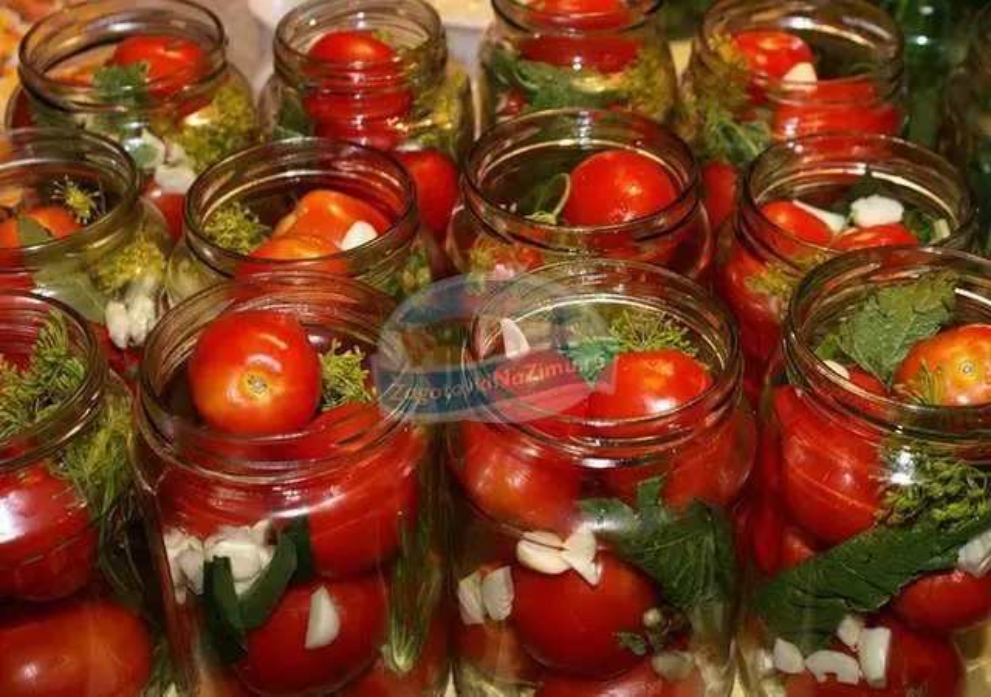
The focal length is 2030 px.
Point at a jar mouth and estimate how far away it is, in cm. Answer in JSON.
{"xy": [589, 299], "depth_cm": 66.6}
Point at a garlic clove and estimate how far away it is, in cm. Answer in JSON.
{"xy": [321, 620], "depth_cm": 61.8}
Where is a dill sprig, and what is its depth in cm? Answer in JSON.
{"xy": [344, 377], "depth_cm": 64.1}
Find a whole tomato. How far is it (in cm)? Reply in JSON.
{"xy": [581, 617], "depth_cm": 61.4}
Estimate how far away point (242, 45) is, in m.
0.965
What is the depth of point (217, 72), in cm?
79.6
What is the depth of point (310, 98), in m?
0.778
